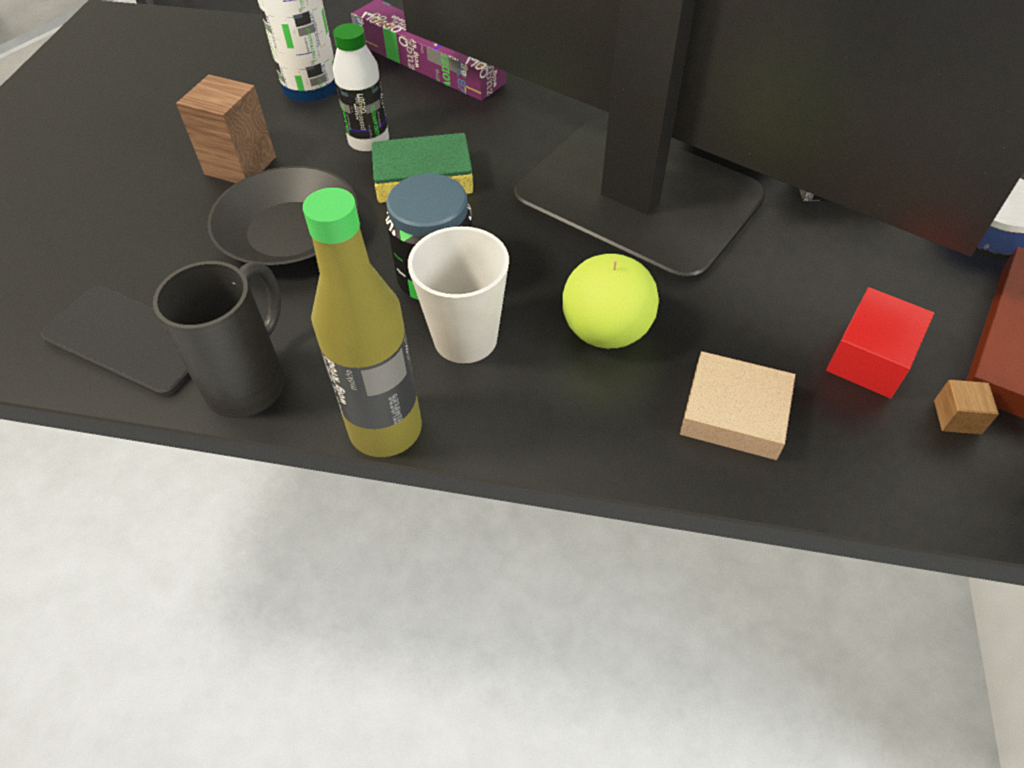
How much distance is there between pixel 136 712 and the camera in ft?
4.42

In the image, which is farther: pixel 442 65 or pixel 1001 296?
pixel 442 65

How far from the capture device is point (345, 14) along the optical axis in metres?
1.89

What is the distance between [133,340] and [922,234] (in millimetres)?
679

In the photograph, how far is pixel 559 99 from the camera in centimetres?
91.4

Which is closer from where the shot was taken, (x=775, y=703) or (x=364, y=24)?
(x=364, y=24)

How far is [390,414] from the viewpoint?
579 millimetres

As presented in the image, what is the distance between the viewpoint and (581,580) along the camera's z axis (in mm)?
1482

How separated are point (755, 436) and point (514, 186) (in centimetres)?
38.0

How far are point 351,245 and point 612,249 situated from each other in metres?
0.35

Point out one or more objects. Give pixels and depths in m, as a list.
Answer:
- box [423, 52]: 0.923 m
- mug [226, 343]: 0.577 m

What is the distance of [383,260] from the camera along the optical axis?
755 mm

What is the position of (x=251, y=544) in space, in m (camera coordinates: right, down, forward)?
(-0.514, 0.317, 1.535)

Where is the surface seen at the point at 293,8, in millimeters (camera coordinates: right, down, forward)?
(-233, -400, 830)

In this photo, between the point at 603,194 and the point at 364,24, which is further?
the point at 364,24

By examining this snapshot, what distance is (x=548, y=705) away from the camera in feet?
4.42

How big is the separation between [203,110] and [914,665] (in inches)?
55.68

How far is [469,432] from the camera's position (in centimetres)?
63.4
